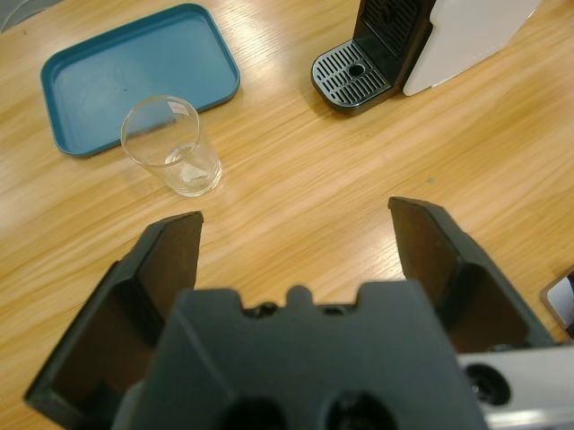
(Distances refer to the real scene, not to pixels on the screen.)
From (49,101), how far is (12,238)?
17.8 centimetres

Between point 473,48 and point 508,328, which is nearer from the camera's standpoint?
point 508,328

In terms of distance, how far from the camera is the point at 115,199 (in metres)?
0.310

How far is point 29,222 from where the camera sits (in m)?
0.303

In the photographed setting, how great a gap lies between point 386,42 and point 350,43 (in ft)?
0.196

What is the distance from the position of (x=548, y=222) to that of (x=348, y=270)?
0.794ft

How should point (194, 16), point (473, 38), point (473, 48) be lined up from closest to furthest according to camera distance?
point (473, 38), point (473, 48), point (194, 16)

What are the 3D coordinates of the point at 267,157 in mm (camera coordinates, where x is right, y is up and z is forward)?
(-31, 92, 323)

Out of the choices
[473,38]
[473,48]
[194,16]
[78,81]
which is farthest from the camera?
[194,16]

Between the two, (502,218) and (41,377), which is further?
(502,218)

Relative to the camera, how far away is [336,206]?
30.9 cm

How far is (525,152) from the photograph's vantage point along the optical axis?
324mm

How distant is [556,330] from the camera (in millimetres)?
273

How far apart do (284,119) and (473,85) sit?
0.252 meters

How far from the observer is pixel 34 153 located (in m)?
0.322

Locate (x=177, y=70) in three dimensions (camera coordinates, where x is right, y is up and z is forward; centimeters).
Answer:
(-15.2, 21.3, 34.8)

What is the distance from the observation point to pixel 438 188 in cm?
31.4

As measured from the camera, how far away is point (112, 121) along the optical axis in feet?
1.087

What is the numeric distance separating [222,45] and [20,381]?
1.491 ft

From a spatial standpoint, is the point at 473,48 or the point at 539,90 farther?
the point at 539,90

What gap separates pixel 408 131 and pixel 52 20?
533mm

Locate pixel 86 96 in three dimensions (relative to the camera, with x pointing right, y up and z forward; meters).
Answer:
(-0.267, 0.176, 0.339)

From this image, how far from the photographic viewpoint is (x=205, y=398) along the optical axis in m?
0.041
